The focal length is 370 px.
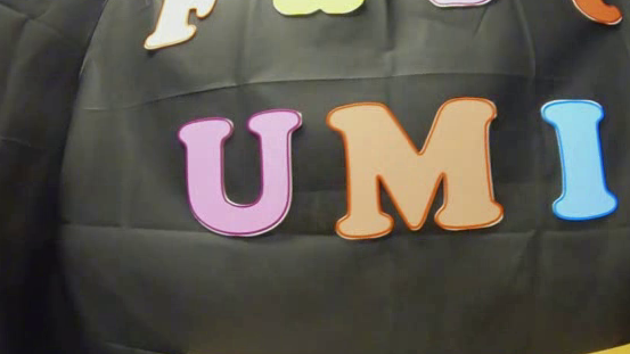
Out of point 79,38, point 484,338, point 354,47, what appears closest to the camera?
point 484,338

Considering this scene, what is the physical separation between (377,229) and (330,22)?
1.773 feet

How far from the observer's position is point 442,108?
0.671 meters

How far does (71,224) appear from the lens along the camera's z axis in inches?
33.20

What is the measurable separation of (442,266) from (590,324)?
1.277 feet

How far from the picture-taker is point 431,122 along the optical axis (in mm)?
676

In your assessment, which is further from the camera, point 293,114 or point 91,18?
point 91,18

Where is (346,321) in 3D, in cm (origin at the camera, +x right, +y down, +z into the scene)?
(6.2, 32.9, 66.8)

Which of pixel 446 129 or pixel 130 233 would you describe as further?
pixel 130 233

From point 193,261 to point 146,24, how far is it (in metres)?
0.789

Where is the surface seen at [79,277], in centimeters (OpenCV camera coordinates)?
(-66.4, 30.1, 81.3)

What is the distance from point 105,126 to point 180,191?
0.351 meters

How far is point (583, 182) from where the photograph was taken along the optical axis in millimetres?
582

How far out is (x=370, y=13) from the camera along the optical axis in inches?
29.51

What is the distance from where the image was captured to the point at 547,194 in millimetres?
604

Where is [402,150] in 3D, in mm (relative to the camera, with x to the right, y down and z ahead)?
(168, -58, 677)

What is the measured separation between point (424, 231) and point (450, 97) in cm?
30.9

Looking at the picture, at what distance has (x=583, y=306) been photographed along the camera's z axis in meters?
0.549

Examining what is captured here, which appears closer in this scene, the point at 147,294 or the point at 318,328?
the point at 318,328

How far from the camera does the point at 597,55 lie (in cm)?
60.1

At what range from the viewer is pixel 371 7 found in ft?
2.463

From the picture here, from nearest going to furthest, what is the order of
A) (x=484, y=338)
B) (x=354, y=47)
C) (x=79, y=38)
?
1. (x=484, y=338)
2. (x=354, y=47)
3. (x=79, y=38)

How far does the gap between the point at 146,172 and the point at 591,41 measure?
3.736 ft
